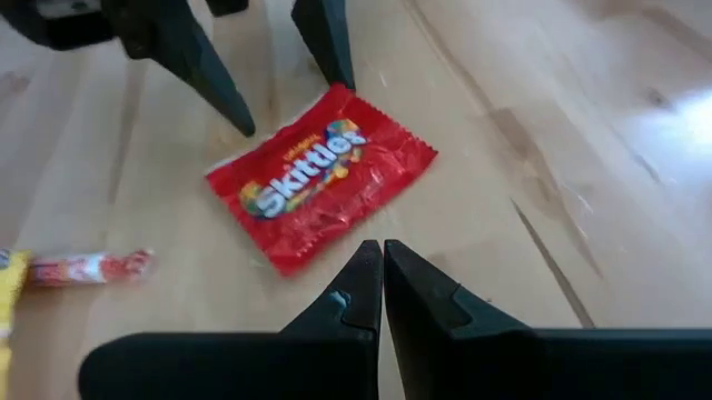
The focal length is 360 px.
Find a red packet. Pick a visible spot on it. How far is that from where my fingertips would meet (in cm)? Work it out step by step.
Where the fingertips would meet: pixel (388, 260), depth ≈ 10.9 cm
Red packet: pixel (300, 189), depth ≈ 15.7 cm
Ahead = object depth − fingertip depth = 15.7 − 10.9 = 4.8 cm
Right of the fingertips ≈ -3.3 cm
Down from the fingertips ≈ -2.2 cm
Distance = √(ahead² + right² + down²) = √(4.8² + (-3.3)² + (-2.2)²) = 6.2 cm
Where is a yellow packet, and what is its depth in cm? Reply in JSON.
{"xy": [18, 268], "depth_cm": 14.0}
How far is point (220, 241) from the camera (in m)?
0.153
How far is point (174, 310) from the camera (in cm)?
13.7
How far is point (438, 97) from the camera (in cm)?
18.5
